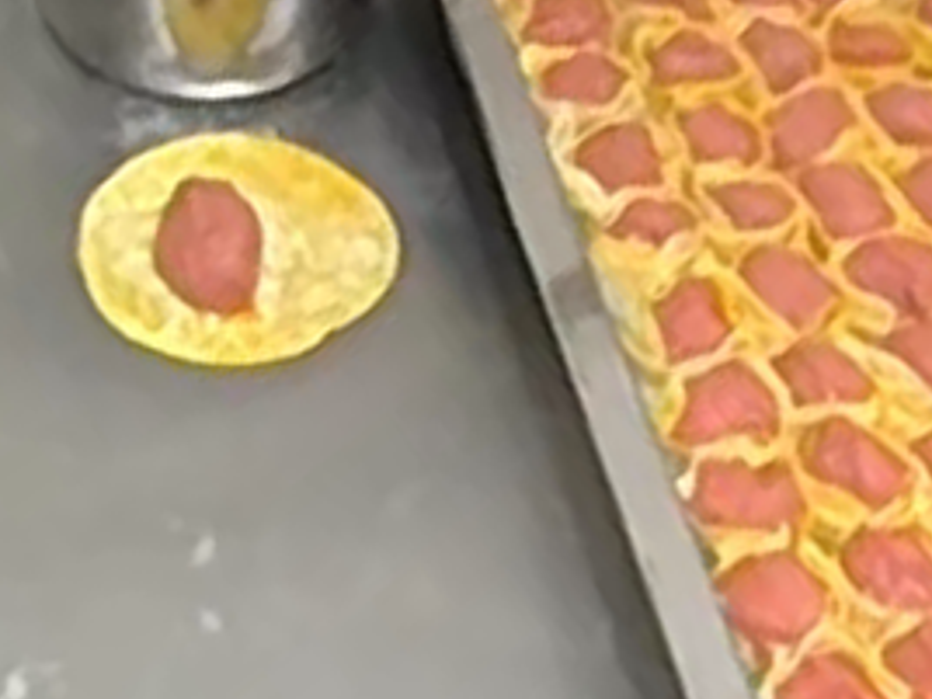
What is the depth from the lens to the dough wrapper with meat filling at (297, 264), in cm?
69.4
